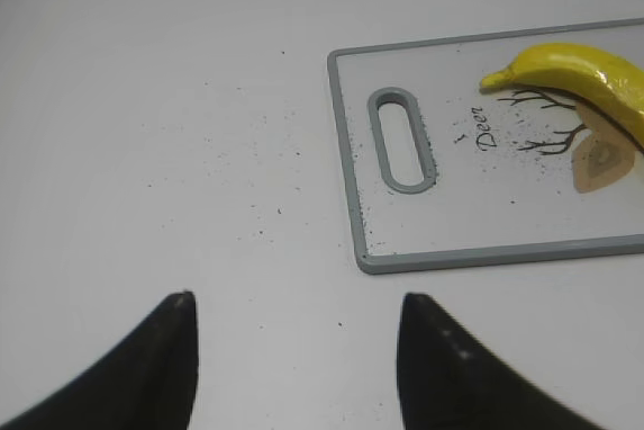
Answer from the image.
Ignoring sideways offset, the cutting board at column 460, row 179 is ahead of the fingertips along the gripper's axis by 27.9 cm.
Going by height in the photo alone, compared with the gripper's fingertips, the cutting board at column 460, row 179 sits higher.
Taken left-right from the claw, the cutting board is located 12.1 cm to the right.
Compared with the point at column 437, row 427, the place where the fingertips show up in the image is higher.
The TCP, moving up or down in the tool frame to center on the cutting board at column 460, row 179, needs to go 6.2 cm down.
